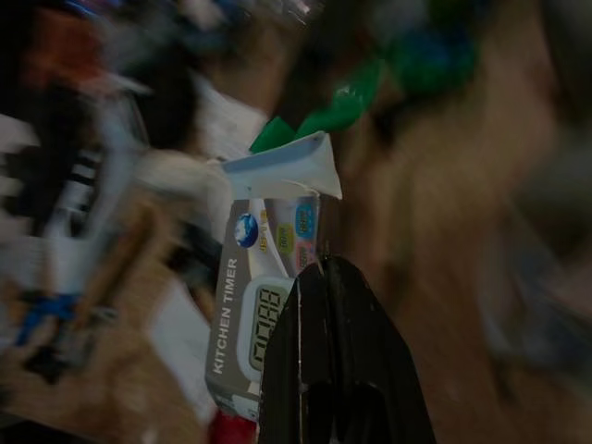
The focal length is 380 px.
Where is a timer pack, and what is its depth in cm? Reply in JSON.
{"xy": [276, 236], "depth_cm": 13.1}
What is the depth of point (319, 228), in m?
0.124
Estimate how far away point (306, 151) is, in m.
0.132
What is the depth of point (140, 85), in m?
0.332
